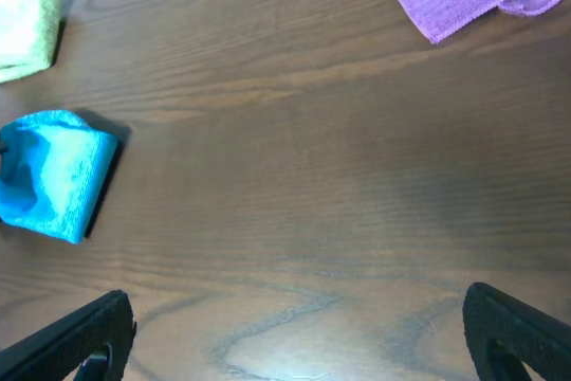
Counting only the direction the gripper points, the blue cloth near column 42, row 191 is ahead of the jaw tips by 26.6 centimetres.
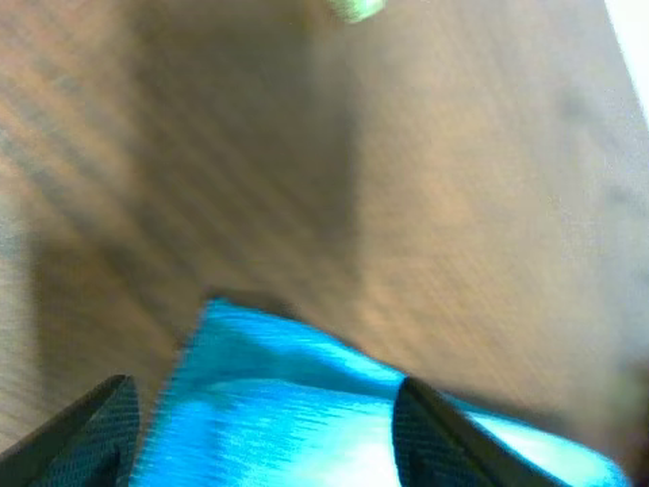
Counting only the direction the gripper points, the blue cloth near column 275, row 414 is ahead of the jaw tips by 5.0 centimetres.
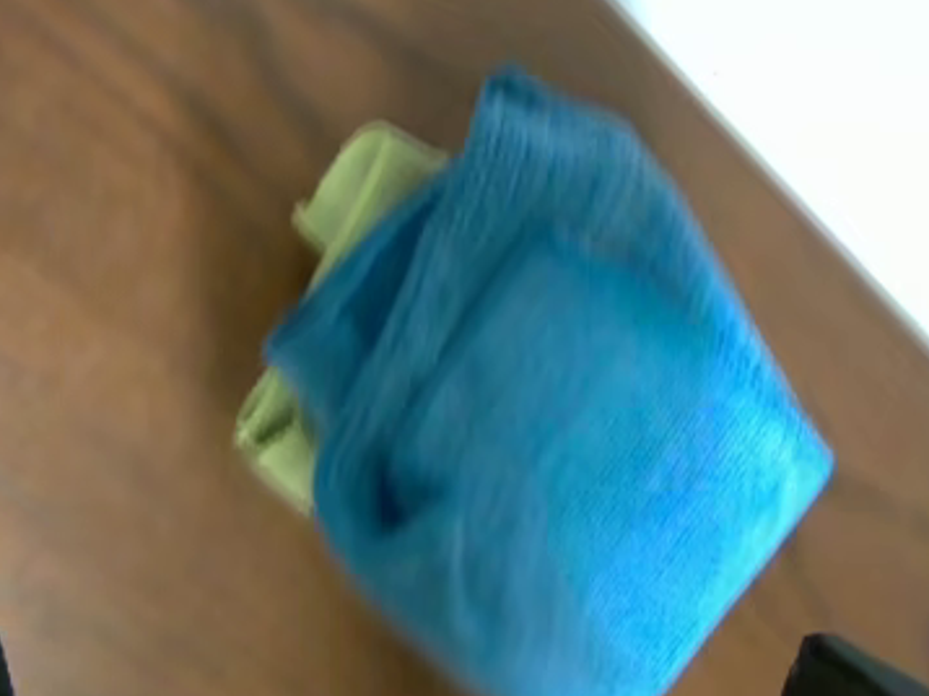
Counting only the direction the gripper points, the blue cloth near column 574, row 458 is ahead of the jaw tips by 11.4 centimetres.
